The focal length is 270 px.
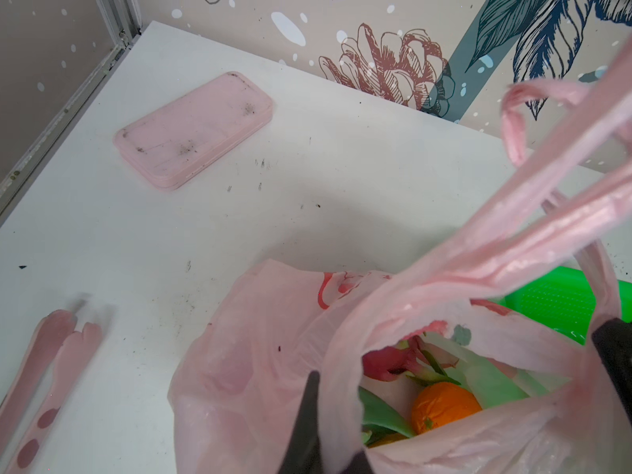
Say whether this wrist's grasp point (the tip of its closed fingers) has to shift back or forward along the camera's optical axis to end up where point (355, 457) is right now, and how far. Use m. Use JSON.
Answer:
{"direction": "back", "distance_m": 0.034}

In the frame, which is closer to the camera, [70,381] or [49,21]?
[70,381]

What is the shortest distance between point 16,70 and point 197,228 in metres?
0.29

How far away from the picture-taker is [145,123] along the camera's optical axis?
1.095 feet

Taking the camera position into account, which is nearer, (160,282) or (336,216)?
(160,282)

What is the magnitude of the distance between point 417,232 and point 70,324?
416 millimetres

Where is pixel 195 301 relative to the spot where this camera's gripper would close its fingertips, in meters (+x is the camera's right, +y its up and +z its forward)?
(-0.132, -0.017, 0.200)

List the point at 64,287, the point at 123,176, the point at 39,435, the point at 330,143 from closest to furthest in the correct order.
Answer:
the point at 39,435, the point at 64,287, the point at 123,176, the point at 330,143

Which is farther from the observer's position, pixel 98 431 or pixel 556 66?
pixel 556 66

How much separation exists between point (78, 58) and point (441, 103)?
0.62m

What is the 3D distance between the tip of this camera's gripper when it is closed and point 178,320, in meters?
0.24

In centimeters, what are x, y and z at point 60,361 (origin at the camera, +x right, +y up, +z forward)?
(-20.4, -9.3, 22.0)

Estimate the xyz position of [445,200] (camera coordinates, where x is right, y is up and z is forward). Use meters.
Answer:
(0.218, 0.058, 0.441)

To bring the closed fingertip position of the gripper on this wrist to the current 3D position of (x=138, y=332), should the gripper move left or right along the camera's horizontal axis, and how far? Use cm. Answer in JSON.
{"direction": "left", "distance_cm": 17.9}

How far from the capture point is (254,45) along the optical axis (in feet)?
1.57

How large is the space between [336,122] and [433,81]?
0.21 m

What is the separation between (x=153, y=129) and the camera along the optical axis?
1.091 feet

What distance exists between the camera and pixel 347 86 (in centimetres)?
49.7

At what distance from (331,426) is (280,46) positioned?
54.8 cm

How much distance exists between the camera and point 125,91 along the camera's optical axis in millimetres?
381

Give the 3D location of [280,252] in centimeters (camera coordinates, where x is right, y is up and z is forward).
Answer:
(-4.5, -1.8, 34.0)

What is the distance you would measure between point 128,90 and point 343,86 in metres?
0.35

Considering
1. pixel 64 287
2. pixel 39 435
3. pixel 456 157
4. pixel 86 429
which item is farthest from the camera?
pixel 456 157

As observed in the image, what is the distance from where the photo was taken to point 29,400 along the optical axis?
0.721 feet

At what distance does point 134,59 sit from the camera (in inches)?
16.05

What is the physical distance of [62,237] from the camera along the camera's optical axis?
0.29 metres

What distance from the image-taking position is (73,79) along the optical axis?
0.41 m
